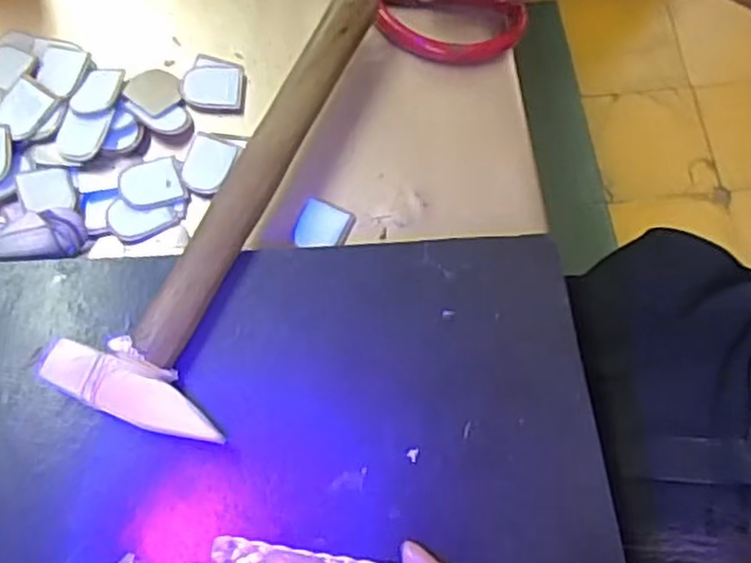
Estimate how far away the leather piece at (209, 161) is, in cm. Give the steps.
Opposite edges: (221, 136), (192, 194)
Actual span: about 3.4 cm
Span in the image = sqrt((221 - 192)^2 + (194 - 136)^2) = 65 px
Focal length: about 730 px
Distance = focal length * actual span / span in the image = 730 * 3.4 / 65 = 38.2 cm
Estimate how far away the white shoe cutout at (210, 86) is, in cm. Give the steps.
Opposite edges: (181, 86), (246, 86)
Actual span: about 3.5 cm
Span in the image = 246 - 181 = 65 px
Distance = focal length * actual span / span in the image = 730 * 3.5 / 65 = 39.3 cm
